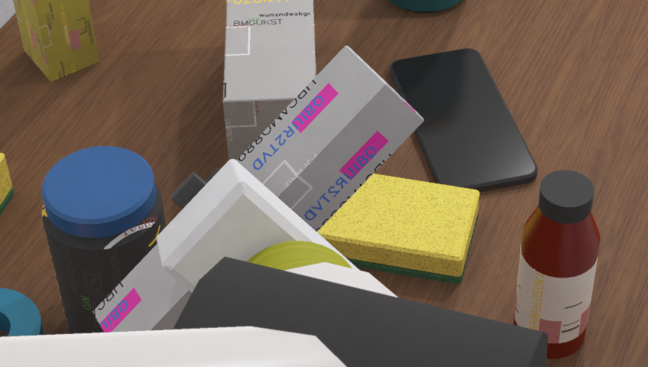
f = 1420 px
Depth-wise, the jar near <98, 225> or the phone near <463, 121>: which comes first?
The jar
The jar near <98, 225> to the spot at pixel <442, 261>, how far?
22.8 cm
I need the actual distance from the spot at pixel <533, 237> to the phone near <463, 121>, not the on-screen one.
21.5 cm
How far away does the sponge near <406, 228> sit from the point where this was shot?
91.1 cm
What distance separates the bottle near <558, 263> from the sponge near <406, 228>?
13.5 cm
